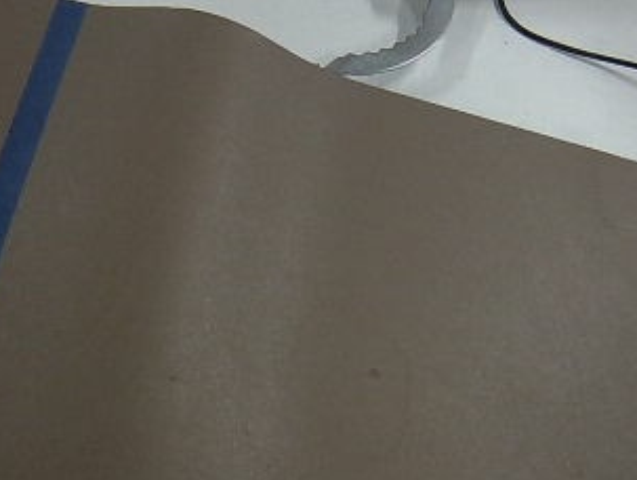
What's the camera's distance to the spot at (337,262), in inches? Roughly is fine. approx. 12 inches
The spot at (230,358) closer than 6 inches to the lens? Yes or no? no
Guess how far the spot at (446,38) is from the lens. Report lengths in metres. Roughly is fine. approx. 0.55 metres
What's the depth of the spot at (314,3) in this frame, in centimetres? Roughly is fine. approx. 53 centimetres
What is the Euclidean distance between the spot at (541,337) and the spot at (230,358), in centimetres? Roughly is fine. approx. 11 centimetres
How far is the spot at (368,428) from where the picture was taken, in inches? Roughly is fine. approx. 11 inches
